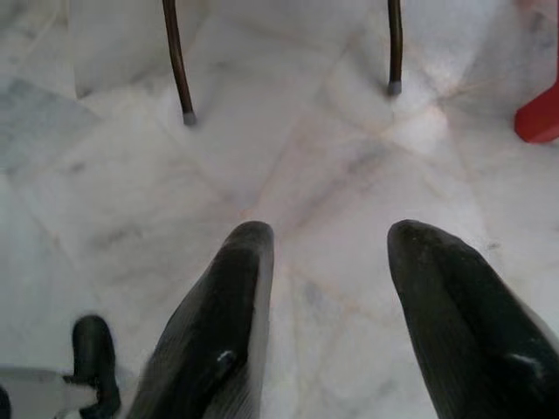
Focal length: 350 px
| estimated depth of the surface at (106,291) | 68.5 cm |
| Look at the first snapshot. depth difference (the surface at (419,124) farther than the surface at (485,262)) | 62.6 cm |
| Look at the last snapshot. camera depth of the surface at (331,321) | 65.6 cm |
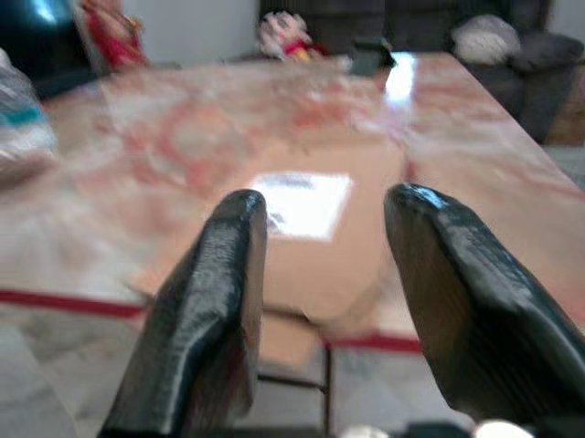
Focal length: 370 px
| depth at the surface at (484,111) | 50.0 cm |
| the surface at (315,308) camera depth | 21.0 cm |
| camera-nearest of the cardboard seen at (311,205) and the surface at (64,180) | the cardboard seen at (311,205) |
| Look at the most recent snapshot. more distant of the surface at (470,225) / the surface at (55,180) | the surface at (55,180) |
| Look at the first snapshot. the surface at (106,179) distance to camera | 70.6 cm |
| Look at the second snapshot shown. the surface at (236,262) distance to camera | 6.2 cm |
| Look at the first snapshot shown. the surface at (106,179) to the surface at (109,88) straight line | 19.6 cm |
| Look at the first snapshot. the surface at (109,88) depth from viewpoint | 73.9 cm |
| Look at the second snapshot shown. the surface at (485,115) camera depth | 48.9 cm |
